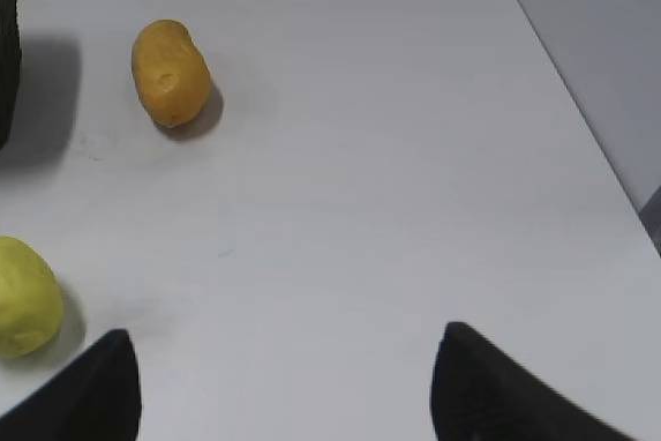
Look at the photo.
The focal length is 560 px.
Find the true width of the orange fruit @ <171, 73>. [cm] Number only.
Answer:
5.4
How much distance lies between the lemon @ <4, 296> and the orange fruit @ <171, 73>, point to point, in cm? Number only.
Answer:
19.5
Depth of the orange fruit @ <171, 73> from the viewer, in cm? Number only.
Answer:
40.9
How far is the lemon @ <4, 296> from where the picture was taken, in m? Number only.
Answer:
0.312
